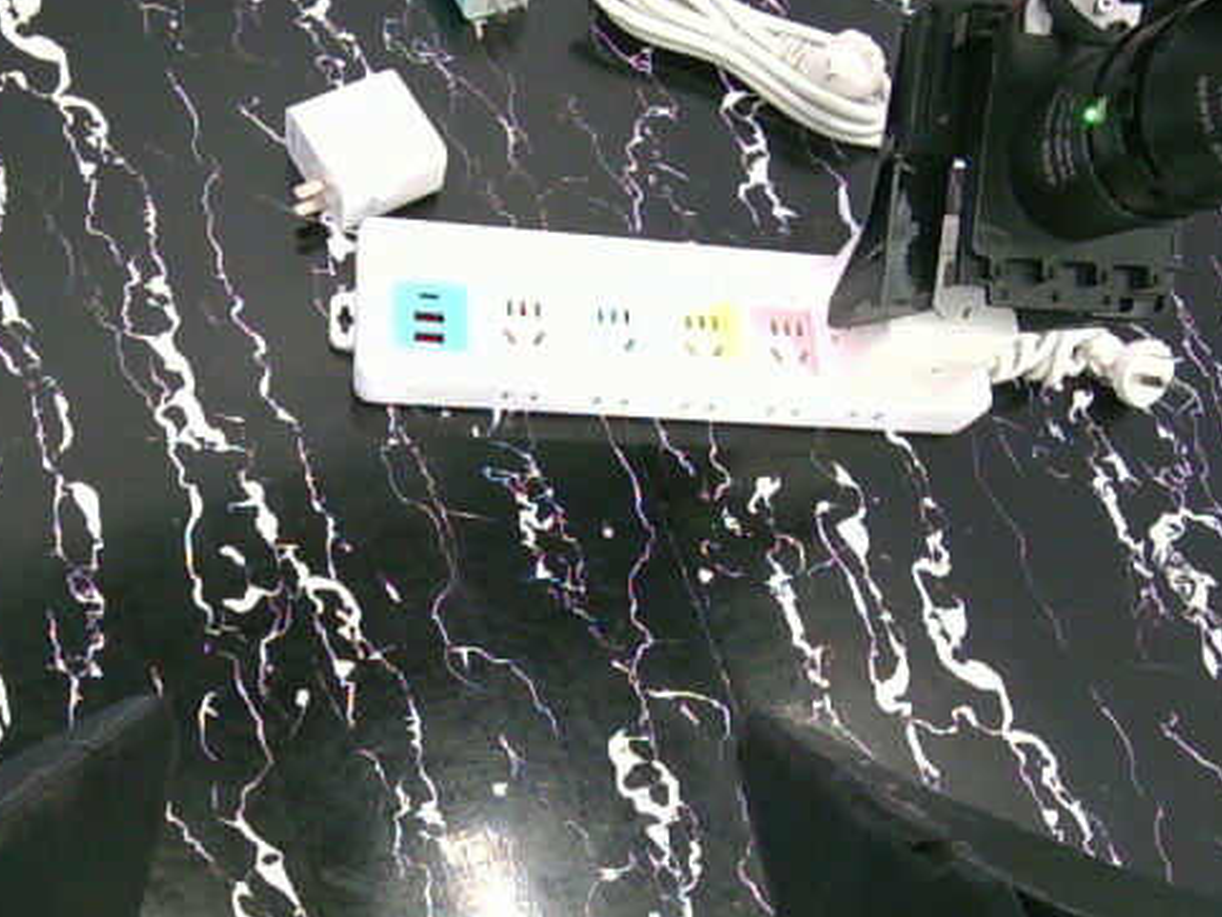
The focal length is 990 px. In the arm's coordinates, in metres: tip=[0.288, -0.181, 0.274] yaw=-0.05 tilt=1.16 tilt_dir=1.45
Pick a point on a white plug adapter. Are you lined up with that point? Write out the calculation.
White plug adapter: at (362, 145)
Going straight down, the gripper lands at: (359, 837)
Gap right in the picture ≈ -0.014 m
Gap up in the picture ≈ 0.303 m
Picture right, in the arm's axes = (cos(yaw), sin(yaw)) = (cos(-0.05), sin(-0.05)) = (0.999, -0.050)
Picture up, in the arm's axes = (-sin(yaw), cos(yaw)) = (0.050, 0.999)
Move = gap right * picture right + gap up * picture up = -0.014 * (0.999, -0.050) + 0.303 * (0.050, 0.999) = (0.001, 0.303) m
New position = tip + move = (0.288, -0.181) + (0.001, 0.303) = (0.289, 0.122) m
Length of the move = sqrt(0.001^2 + 0.303^2) = 0.303 m
Lined up (within 0.02 m)? 0.303 >= 0.02, so no
